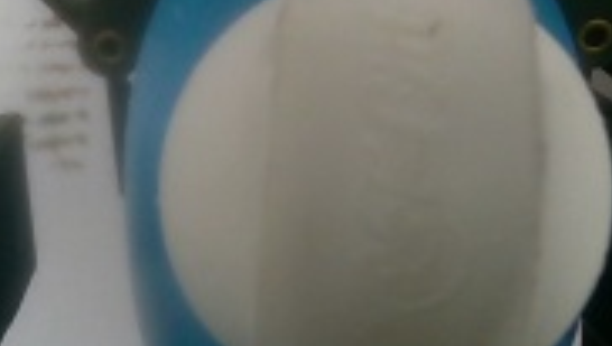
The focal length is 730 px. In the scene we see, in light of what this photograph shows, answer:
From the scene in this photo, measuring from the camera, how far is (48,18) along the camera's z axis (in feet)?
1.058

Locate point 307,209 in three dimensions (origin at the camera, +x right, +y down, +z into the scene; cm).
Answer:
(0.0, 0.3, 5.9)

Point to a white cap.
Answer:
(385, 176)

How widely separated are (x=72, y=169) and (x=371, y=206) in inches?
11.31

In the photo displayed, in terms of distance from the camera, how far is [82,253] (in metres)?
0.323

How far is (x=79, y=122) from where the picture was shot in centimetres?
32.4

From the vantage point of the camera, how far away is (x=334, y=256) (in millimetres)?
60

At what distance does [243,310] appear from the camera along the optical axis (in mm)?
62

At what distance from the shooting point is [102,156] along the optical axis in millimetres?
324

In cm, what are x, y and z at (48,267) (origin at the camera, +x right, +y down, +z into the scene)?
(-11.7, 4.3, 32.3)

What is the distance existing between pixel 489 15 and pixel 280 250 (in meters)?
0.024

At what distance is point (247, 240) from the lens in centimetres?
6.0

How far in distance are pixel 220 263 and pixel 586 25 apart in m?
0.070

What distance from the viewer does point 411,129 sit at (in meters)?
0.057
